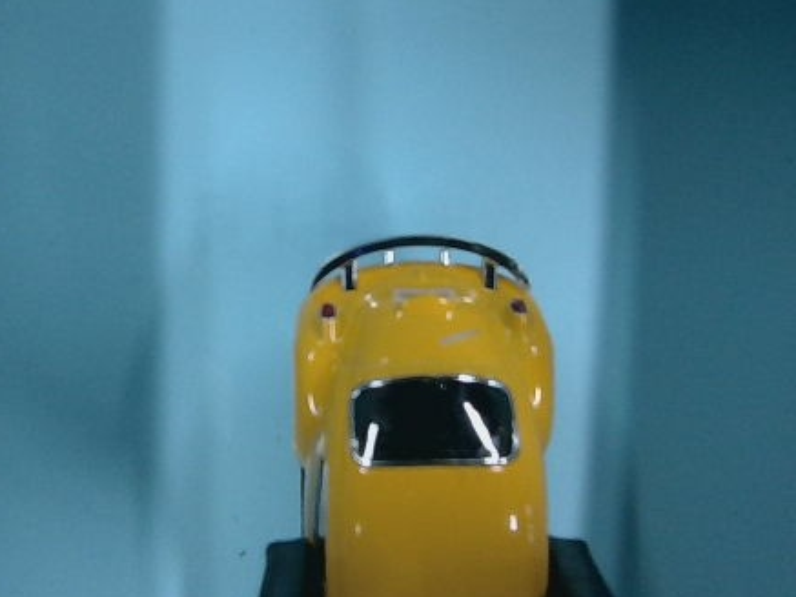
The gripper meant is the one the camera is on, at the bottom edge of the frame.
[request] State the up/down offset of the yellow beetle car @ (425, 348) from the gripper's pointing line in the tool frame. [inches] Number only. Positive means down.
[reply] -1.9
